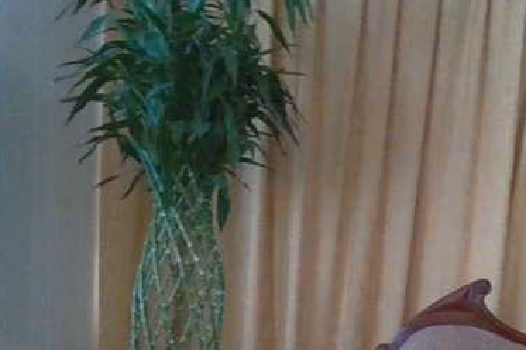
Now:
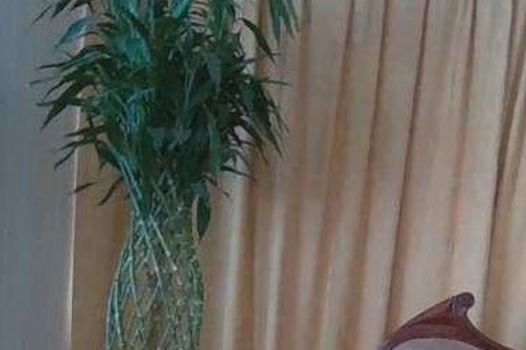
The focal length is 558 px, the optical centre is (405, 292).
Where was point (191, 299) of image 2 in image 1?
[212, 289]
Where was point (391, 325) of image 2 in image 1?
[409, 312]
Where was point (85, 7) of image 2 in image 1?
[104, 4]
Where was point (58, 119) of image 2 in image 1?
[81, 114]
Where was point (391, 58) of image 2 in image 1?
[406, 45]
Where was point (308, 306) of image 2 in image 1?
[327, 295]
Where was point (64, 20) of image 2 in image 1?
[84, 17]
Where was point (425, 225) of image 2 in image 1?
[442, 212]
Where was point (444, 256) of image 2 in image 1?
[462, 243]
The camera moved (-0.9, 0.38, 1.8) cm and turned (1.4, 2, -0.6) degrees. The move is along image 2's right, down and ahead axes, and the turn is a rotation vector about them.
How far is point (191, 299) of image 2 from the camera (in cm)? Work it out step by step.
Same point in image 1: (212, 289)
Lens distortion: small
Corrected for the turn = (212, 289) rotated by (-1.4, -2, 0.6) degrees = (190, 301)
Shift in y = 301 - 299 = 2 px, too small to triangulate
Depth by eye ~ 191.1 cm
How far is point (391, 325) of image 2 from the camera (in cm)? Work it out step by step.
Same point in image 1: (409, 312)
Lens distortion: small
Corrected for the turn = (409, 312) rotated by (-1.4, -2, 0.6) degrees = (389, 326)
Shift in x = 389 - 391 = -2 px, too small to triangulate
Depth by eye ~ 246.8 cm
